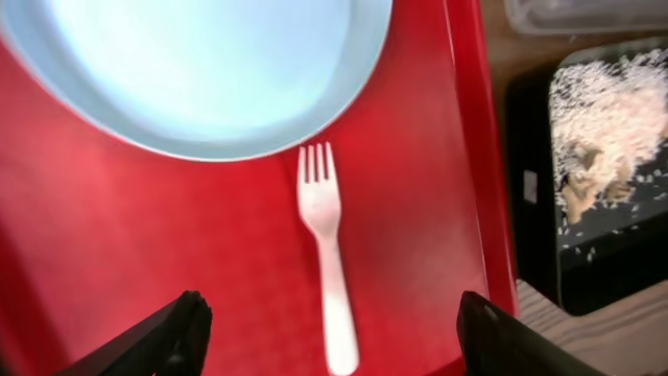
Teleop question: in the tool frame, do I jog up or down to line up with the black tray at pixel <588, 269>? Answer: The gripper should go down.
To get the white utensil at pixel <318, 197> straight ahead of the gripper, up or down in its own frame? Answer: The gripper should go down.
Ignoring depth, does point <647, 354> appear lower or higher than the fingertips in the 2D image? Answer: In the 2D image, point <647, 354> appears lower than the fingertips.
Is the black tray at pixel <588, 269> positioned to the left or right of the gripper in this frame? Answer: The black tray at pixel <588, 269>? right.
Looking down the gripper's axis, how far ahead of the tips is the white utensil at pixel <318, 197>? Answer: 11.0 cm forward.
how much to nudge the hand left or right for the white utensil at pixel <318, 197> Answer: Something like 0.9 cm left.
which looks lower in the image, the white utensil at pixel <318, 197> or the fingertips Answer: The fingertips are lower in the image.
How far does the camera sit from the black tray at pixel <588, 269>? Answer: 28.7 cm, roughly.
